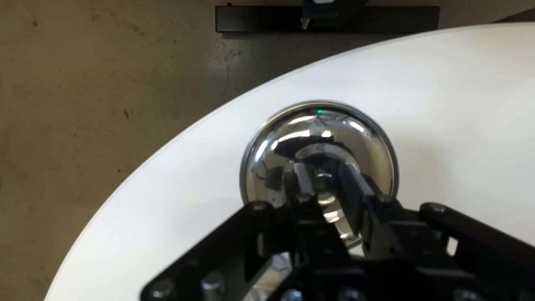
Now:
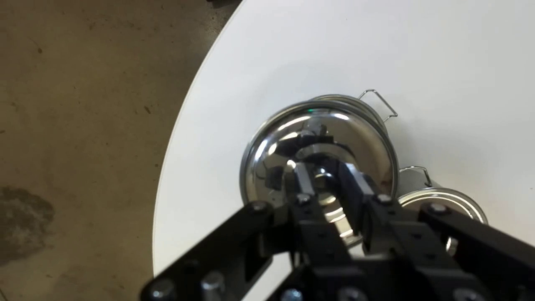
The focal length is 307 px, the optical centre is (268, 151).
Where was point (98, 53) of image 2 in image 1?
[94, 45]
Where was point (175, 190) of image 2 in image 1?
[70, 285]
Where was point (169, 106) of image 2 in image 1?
[149, 117]
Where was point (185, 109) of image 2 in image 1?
[103, 209]
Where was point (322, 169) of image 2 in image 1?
moved
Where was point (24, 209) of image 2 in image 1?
out of view
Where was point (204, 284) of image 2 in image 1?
on the gripper
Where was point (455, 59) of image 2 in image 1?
hidden
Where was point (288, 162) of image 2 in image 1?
moved
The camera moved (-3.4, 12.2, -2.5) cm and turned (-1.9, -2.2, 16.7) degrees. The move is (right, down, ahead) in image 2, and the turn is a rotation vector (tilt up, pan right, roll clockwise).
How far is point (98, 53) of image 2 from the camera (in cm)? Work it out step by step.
In image 1: (94, 45)
Lens distortion: small
Without the rotation = (94, 45) rotated by (1.9, 2.2, -16.7) degrees = (84, 89)
Parallax in y = 89 - 53 = 36 px
Pixels from centre = 89 - 151 = -62 px
Depth = (focal length × move down - pixels from centre × move ahead) / parallax = (307 × 12.2 - (-62) × (-2.5)) / 36 = (3745.4 - 155) / 36 = 3590.4 / 36 = 99.7 cm
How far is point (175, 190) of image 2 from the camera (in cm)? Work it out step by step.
In image 1: (70, 285)
Lens distortion: small
Without the rotation = (70, 285) rotated by (1.9, 2.2, -16.7) degrees = (132, 318)
Parallax in y = 318 - 190 = 128 px
Pixels from centre = 318 - 151 = 167 px
Depth = (focal length × move down - pixels from centre × move ahead) / parallax = (307 × 12.2 - 167 × (-2.5)) / 128 = (3745.4 - (-417.5)) / 128 = 4162.9 / 128 = 32.5 cm
